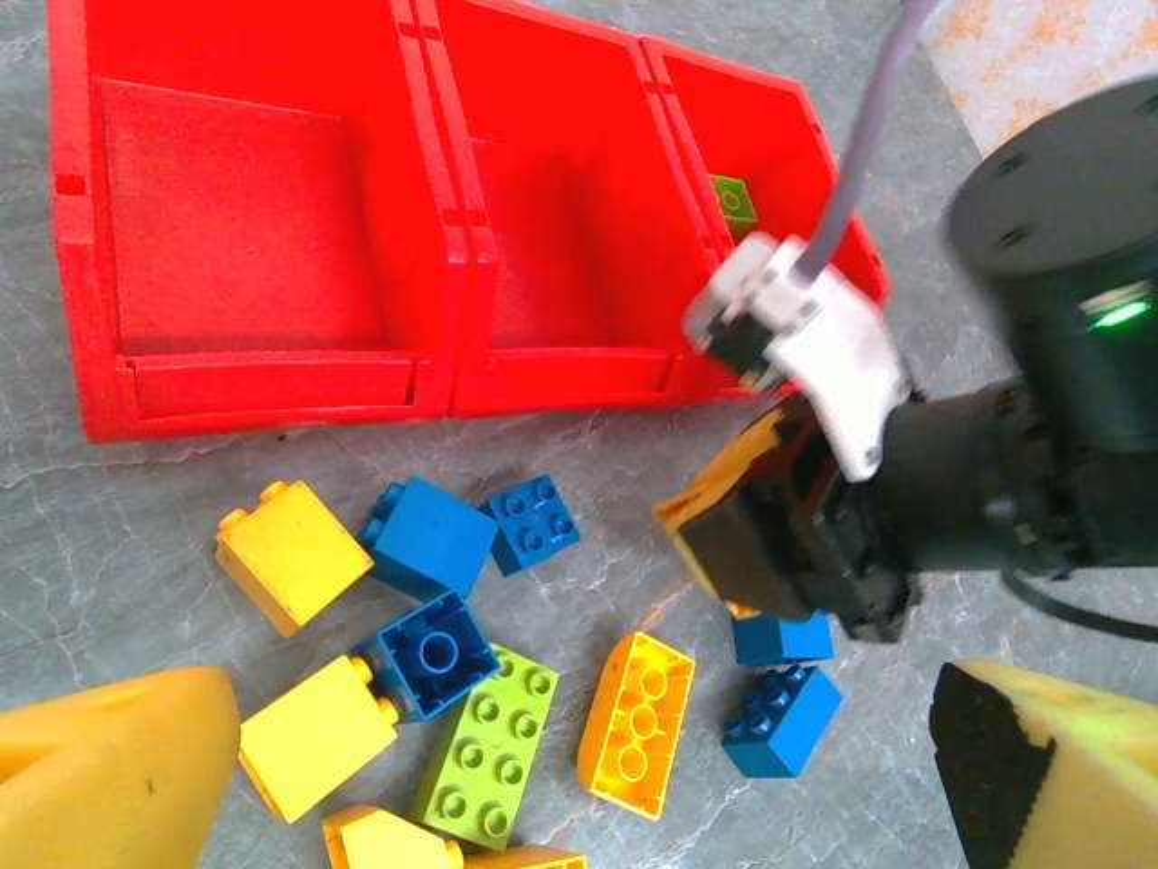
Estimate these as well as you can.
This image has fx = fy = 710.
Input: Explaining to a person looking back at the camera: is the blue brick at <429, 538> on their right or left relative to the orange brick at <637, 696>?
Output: right
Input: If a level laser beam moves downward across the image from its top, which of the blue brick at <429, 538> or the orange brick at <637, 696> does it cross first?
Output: the blue brick
